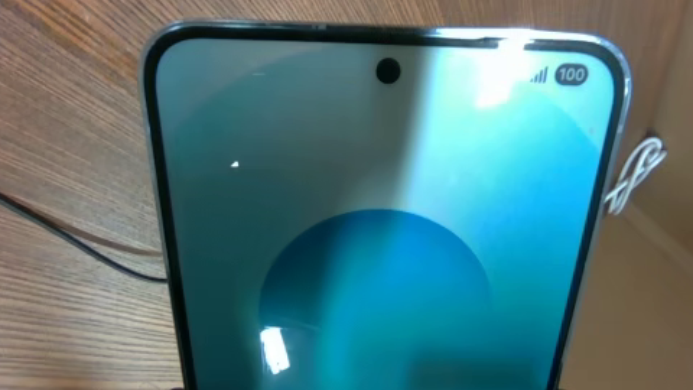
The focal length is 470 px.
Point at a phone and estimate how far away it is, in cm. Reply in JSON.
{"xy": [383, 156], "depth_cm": 7.0}
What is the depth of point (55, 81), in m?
0.197
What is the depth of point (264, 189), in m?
0.071
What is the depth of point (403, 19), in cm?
27.4
